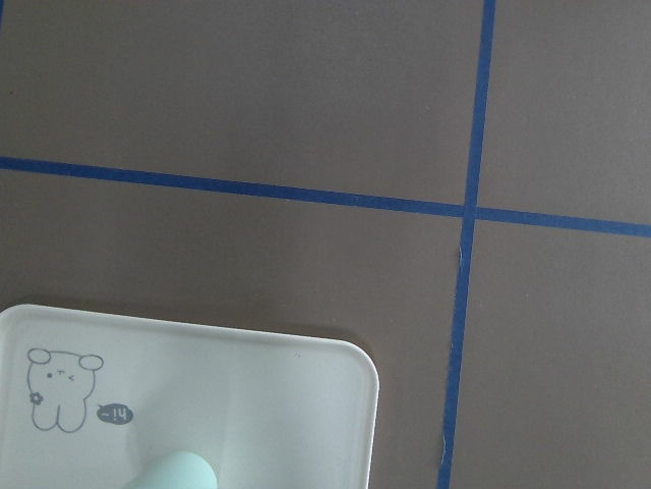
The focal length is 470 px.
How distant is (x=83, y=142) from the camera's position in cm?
38.1

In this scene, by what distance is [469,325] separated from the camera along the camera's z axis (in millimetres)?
383

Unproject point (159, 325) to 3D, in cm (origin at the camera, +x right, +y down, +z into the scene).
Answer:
(-13.3, 6.6, 37.4)

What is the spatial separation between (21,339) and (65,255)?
0.075 meters

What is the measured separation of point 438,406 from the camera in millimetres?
382

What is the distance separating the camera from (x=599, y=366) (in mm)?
384

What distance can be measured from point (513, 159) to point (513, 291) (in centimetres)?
10.9

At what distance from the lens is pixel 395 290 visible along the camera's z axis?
38.3 centimetres

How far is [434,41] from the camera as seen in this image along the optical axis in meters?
0.387

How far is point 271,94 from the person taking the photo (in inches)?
15.14

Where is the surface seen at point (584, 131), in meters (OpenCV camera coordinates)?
(0.214, -0.092, 0.388)

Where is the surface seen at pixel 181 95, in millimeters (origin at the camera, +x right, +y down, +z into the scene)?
(-118, -120, 383)

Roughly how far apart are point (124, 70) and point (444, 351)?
34.7 centimetres

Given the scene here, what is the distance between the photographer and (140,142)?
38.2 cm

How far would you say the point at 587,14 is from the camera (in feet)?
1.279

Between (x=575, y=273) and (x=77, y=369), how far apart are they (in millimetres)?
411

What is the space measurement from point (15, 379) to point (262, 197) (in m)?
0.244

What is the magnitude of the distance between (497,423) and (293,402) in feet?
0.549
